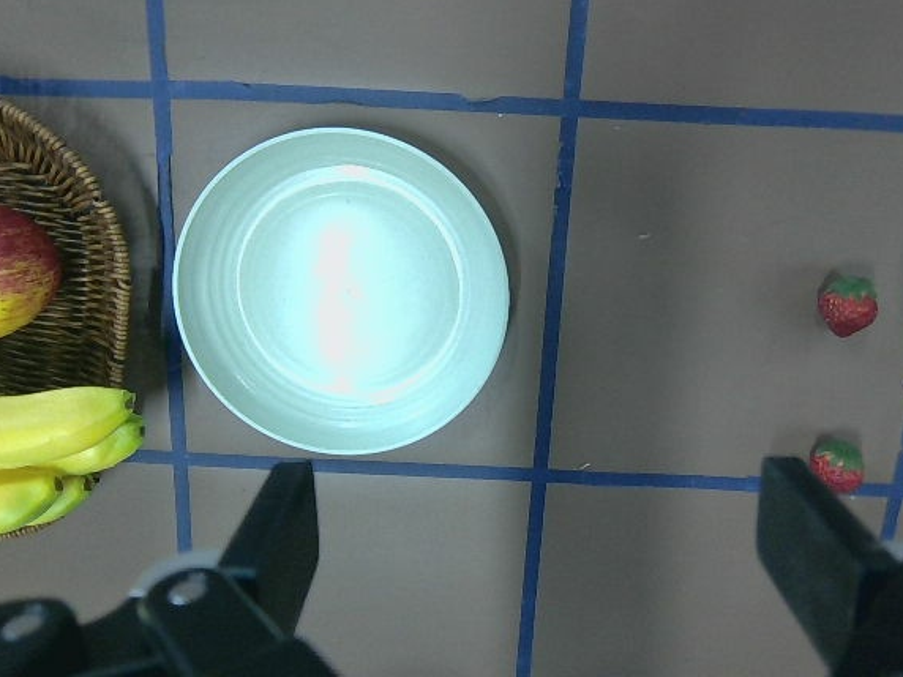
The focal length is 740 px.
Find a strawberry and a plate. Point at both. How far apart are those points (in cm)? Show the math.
Strawberry: at (846, 299), depth ≈ 43.0 cm
Plate: at (341, 281), depth ≈ 44.9 cm
Difference across the image ≈ 29.8 cm
Depth difference = 44.9 - 43.0 = 1.9 cm
Distance = sqrt(difference across the image^2 + depth difference^2) = sqrt(29.8^2 + 1.9^2) = 29.9 cm
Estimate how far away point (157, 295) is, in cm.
46.0
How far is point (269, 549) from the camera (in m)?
0.114
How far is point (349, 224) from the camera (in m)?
0.439
